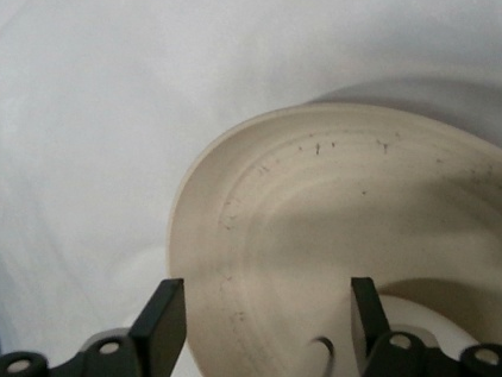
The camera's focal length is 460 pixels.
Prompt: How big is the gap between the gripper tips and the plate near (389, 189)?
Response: around 69 mm

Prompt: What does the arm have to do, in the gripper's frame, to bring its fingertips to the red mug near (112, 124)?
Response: not visible

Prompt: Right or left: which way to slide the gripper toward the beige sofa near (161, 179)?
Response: beige sofa not visible

